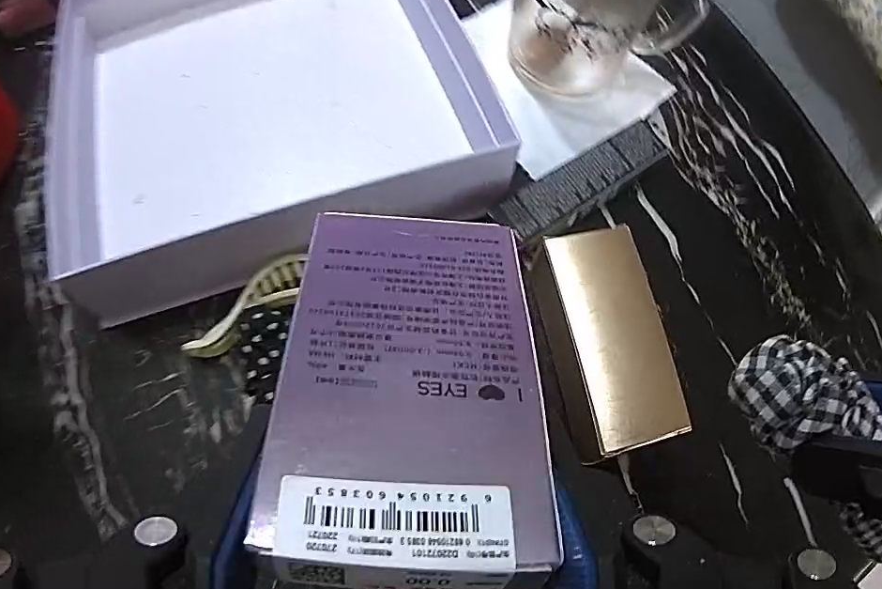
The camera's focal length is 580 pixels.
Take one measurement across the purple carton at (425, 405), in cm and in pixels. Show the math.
Real size ≈ 5.0 cm
Opposite edges: (274, 395), (543, 413)
Apparent size = √((543 − 274)² + (413 − 395)²) = 270 px
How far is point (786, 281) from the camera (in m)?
0.28
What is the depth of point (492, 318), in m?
0.12
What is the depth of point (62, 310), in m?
0.27
